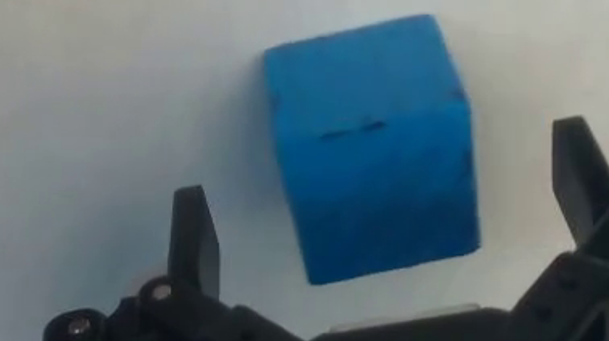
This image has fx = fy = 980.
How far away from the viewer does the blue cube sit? I'd say 24.7cm.
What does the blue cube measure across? That'd be about 4.8cm.
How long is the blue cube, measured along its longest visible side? 6.7cm.
